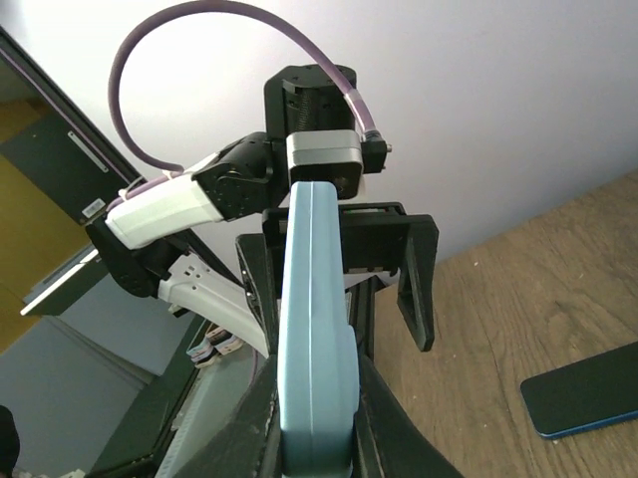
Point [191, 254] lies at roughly 54.0 cm from the camera.
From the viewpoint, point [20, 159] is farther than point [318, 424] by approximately 79.2 cm.
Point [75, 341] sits 330.3 cm from the camera.
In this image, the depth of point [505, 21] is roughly 58.4 cm.
